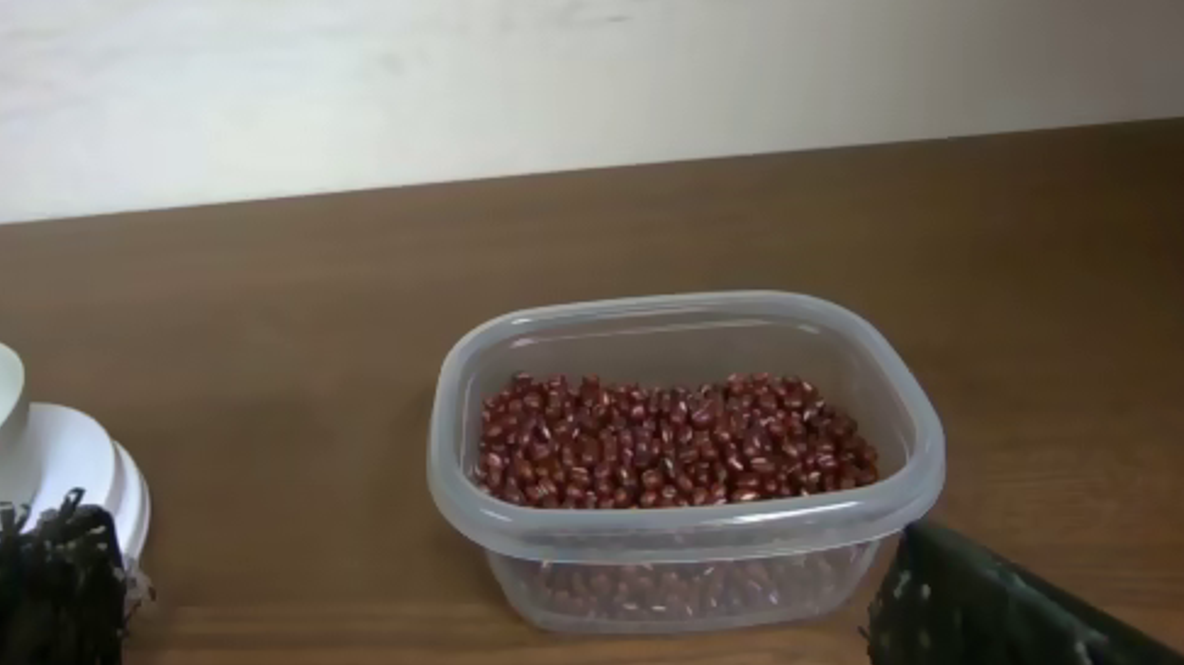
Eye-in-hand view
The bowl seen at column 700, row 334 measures 154 mm across.
